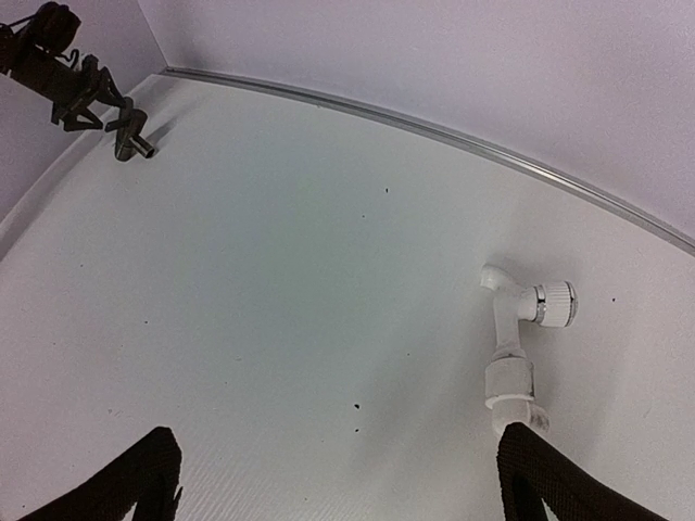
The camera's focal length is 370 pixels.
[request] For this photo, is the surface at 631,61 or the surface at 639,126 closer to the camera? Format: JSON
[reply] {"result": "surface at 631,61"}
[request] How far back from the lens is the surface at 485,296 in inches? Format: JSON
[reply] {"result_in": 12.4}
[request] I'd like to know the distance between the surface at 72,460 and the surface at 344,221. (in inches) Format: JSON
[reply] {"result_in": 15.2}
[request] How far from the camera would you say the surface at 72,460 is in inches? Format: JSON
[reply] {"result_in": 11.0}
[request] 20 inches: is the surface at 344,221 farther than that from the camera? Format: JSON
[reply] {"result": false}
